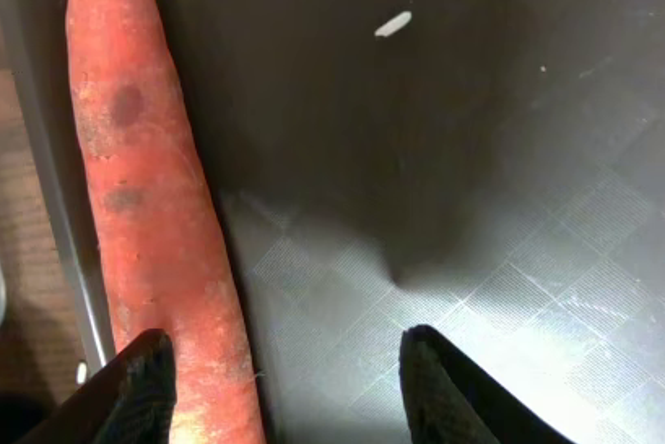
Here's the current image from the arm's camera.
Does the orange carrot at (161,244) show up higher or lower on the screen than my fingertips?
Higher
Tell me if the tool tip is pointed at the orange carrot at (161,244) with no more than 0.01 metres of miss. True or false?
False
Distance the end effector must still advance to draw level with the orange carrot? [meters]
0.009
